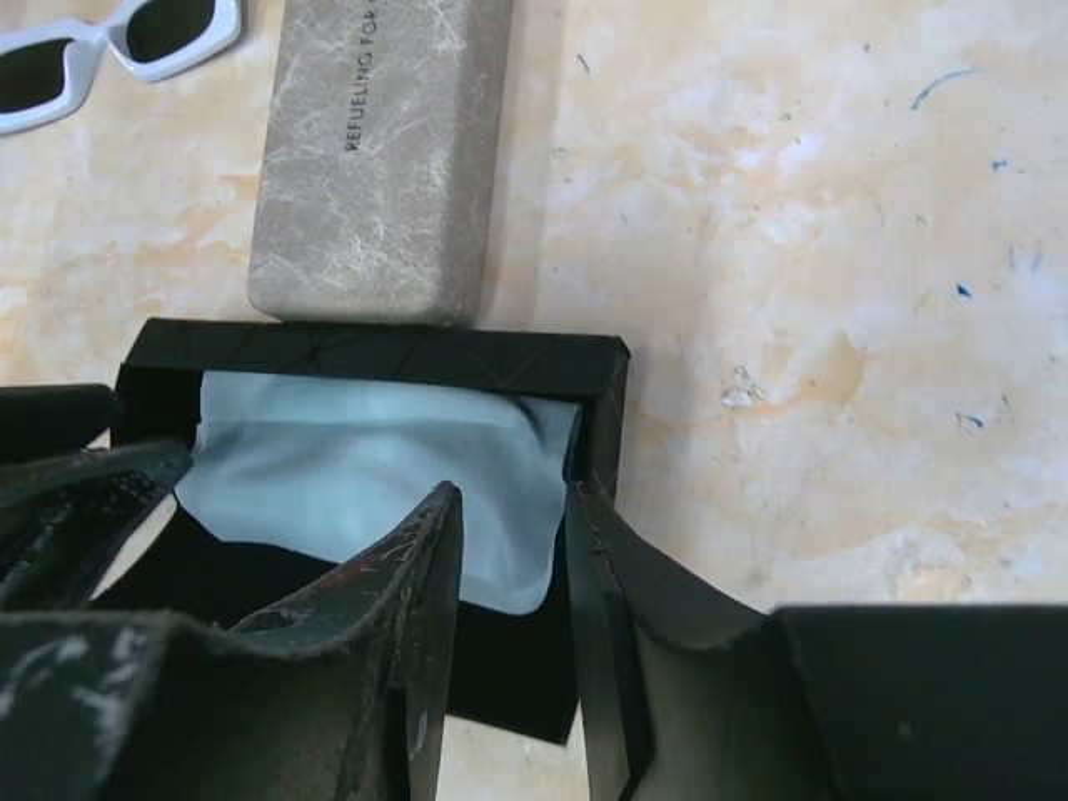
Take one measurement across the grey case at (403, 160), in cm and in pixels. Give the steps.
Physical size: about 7.1 cm
Edge pixels: (266, 145), (495, 170)
Apparent size = sqrt((495 - 266)^2 + (170 - 145)^2) = 230 px
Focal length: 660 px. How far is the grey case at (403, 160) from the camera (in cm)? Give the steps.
Depth = focal length * physical size / apparent size = 660 * 7.1 / 230 = 20.4 cm
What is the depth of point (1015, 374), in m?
0.164
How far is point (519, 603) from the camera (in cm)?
18.6
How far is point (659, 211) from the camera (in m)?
0.197
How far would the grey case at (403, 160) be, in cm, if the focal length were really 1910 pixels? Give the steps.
Depth = focal length * physical size / apparent size = 1910 * 7.1 / 230 = 59.0 cm
